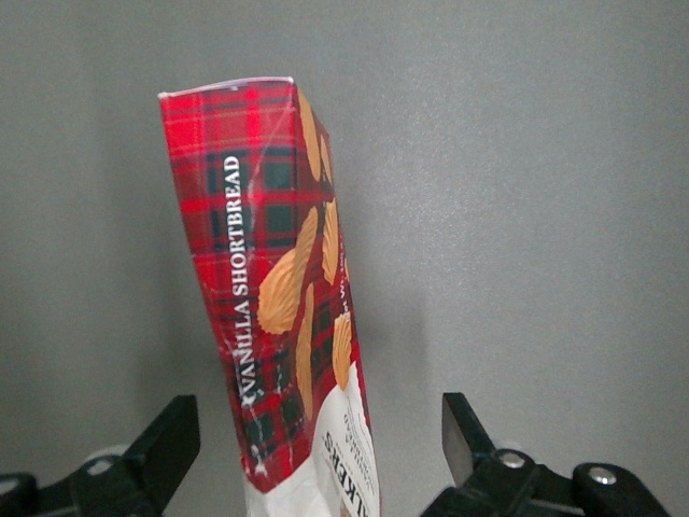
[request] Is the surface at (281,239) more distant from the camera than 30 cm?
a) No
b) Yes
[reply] a) No
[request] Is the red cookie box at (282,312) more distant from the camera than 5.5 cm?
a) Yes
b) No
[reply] a) Yes
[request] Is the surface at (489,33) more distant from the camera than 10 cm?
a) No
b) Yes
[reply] b) Yes
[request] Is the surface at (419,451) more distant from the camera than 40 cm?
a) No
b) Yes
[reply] a) No
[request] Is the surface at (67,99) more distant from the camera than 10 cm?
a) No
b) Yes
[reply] b) Yes
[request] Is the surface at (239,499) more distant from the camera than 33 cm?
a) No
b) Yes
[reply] a) No
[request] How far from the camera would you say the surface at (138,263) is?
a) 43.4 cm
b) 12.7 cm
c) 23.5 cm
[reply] c) 23.5 cm
